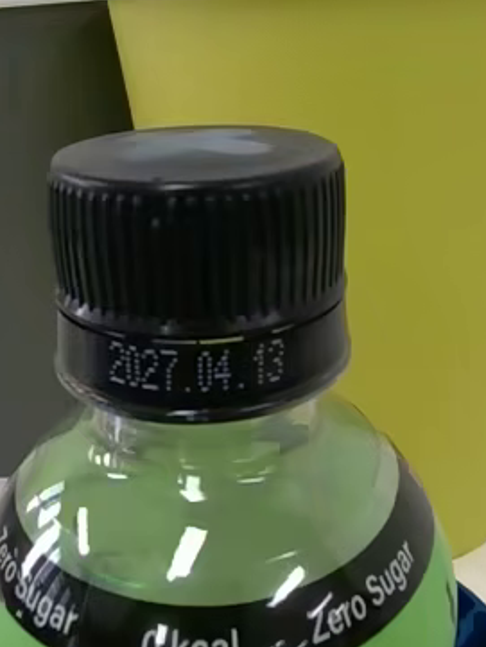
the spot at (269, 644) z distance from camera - 3.0 inches
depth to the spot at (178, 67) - 8.7 inches
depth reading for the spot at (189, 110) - 9.0 inches
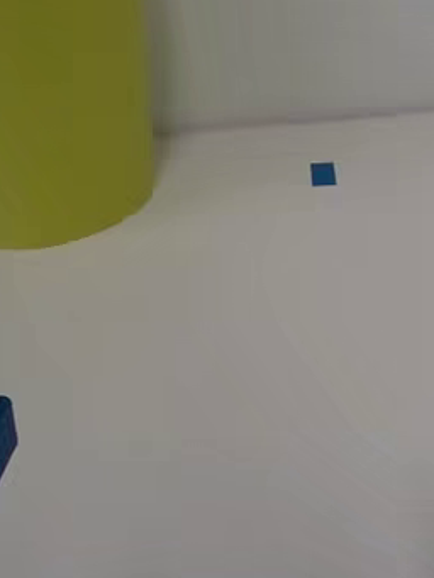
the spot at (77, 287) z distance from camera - 17.3 inches
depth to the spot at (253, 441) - 12.7 inches
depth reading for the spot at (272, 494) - 11.7 inches
